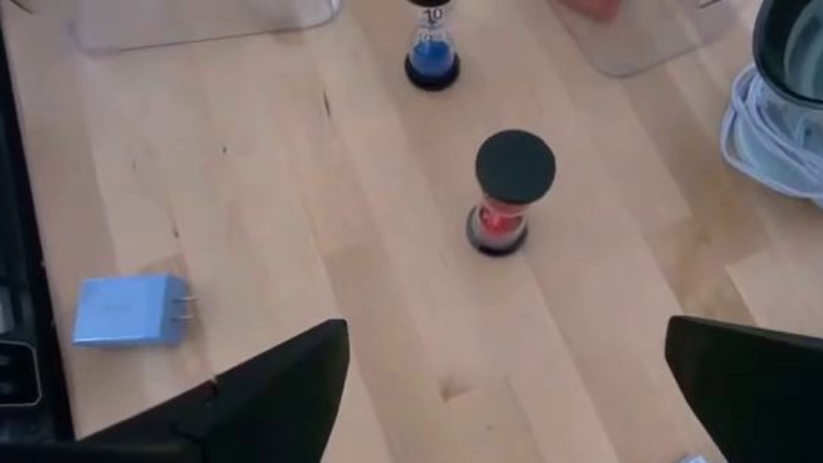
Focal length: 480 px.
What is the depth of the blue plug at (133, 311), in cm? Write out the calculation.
True size ≈ 4.6 cm
Opposite edges: (133, 276), (133, 345)
Apparent size = 345 - 276 = 69 px
Depth = focal length × true size / apparent size = 480 × 4.6 / 69 = 32.0 cm
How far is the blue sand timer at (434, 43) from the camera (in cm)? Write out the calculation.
True size ≈ 3.3 cm
Opposite edges: (411, 43), (452, 43)
Apparent size = 452 - 411 = 41 px
Depth = focal length × true size / apparent size = 480 × 3.3 / 41 = 38.6 cm
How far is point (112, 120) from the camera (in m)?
0.383
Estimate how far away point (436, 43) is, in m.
0.376
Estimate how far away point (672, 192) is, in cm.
38.4
